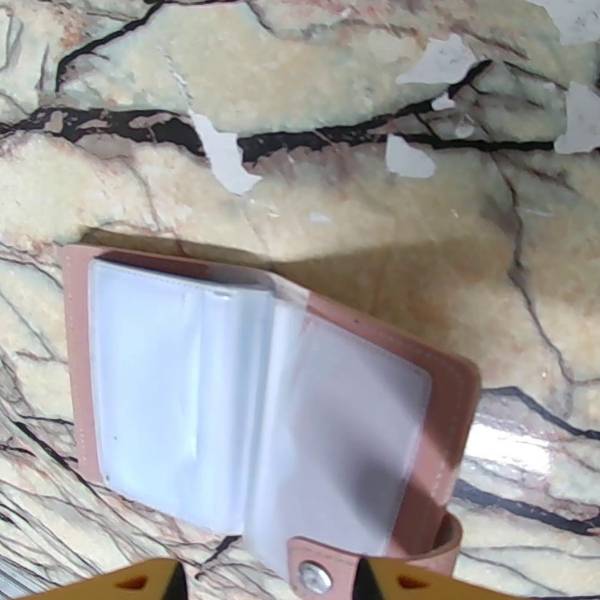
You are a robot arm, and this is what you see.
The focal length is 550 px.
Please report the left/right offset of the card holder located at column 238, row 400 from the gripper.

Left 0.014 m

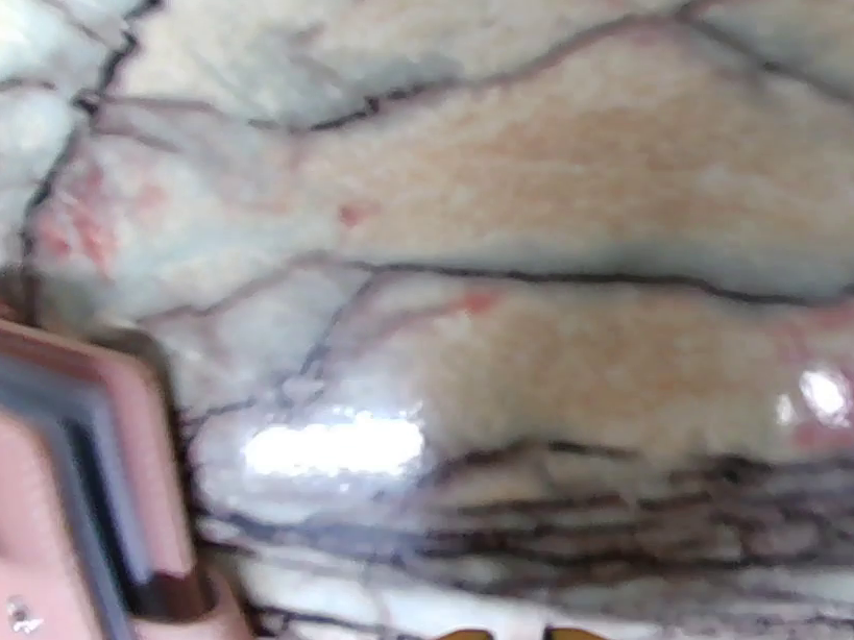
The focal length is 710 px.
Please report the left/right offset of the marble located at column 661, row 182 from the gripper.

Right 0.014 m

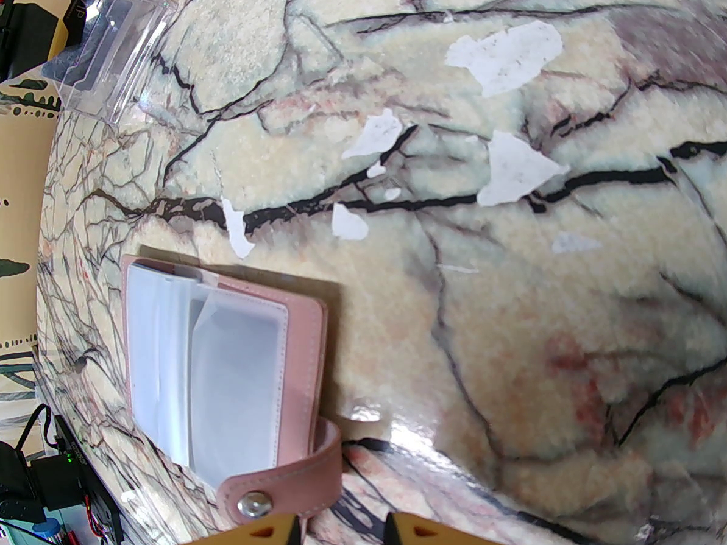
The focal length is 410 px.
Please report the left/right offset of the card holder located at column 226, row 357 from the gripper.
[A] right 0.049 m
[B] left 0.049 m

[B]

